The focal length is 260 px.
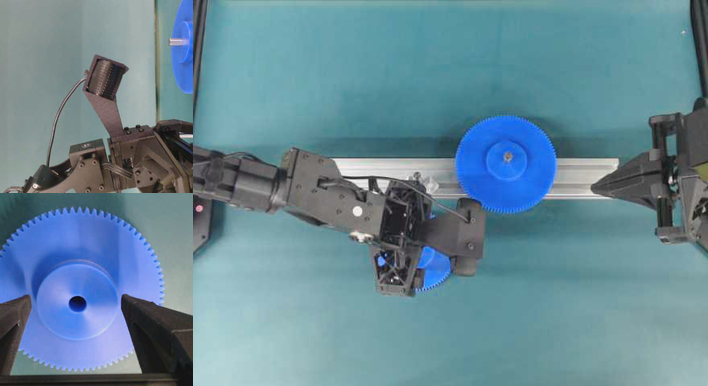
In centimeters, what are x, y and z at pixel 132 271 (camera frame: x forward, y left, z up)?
(18.4, -2.6, 1.3)

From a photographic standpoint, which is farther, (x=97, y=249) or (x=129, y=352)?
(x=129, y=352)

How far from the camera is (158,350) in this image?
0.130m

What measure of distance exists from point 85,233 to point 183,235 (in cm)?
7.7

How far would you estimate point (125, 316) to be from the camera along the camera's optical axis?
160 millimetres

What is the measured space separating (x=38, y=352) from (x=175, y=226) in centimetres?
14.4

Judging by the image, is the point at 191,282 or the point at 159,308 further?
the point at 191,282

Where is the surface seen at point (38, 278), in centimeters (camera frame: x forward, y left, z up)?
(18.1, 4.1, 0.8)

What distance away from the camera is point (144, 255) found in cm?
18.0

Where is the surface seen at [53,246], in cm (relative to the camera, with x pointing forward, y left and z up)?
(17.5, 3.0, 3.0)

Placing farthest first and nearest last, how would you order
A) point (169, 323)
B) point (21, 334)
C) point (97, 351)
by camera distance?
point (97, 351) > point (21, 334) > point (169, 323)

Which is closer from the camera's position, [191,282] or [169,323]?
[169,323]

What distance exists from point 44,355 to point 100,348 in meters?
0.046

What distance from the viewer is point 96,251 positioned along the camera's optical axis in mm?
176

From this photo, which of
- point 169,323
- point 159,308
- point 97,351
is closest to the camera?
point 169,323

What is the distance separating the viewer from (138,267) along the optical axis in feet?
0.601

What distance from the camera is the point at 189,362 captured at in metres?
0.087

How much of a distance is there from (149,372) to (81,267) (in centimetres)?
8.0

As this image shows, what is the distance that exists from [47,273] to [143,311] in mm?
80

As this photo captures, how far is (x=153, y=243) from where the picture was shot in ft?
0.642

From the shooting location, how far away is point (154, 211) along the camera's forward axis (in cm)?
18.8

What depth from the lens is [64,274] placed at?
0.172 meters

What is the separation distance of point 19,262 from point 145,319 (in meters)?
0.102
